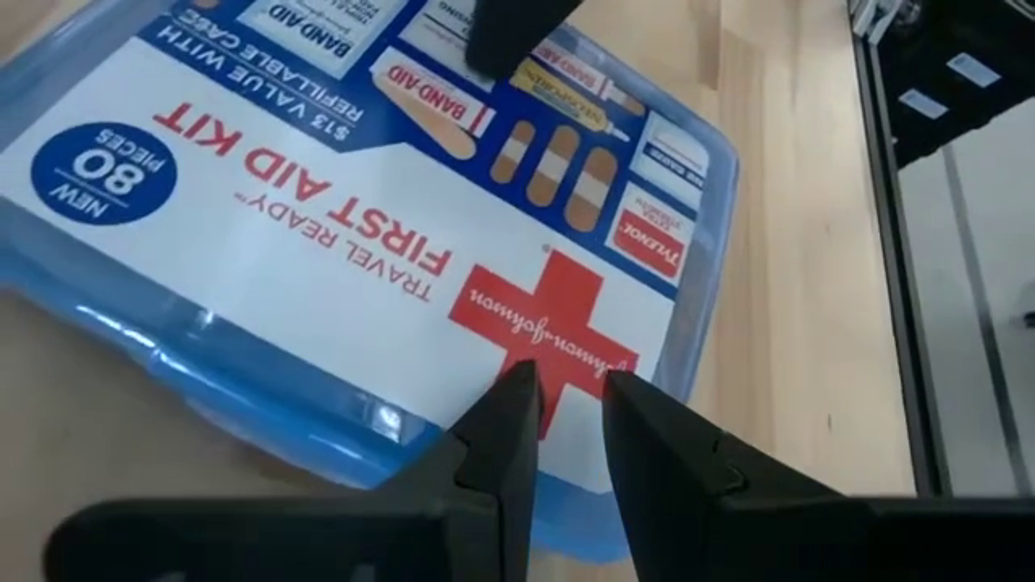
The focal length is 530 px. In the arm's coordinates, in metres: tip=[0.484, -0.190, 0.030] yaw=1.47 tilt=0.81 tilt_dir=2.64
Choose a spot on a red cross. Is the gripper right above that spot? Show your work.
Red cross: at (549, 328)
Going straight down, the gripper lands at: (563, 391)
Gap right in the image ≈ -0.003 m
Gap up in the image ≈ 0.014 m
Image right, in the arm's axes = (cos(yaw), sin(yaw)) = (cos(1.47), sin(1.47)) = (0.101, 0.995)
Image up, in the arm's axes = (-sin(yaw), cos(yaw)) = (-0.995, 0.101)
Move = gap right · image right + gap up · image up = -0.003 · (0.101, 0.995) + 0.014 · (-0.995, 0.101) = (-0.014, -0.002) m
New position = tip + move = (0.484, -0.190) + (-0.014, -0.002) = (0.470, -0.192) m
Distance to move = √((-0.014)² + (-0.002)²) = 0.014 m
Lined up (within 0.02 m)? 0.014 < 0.02, so yes
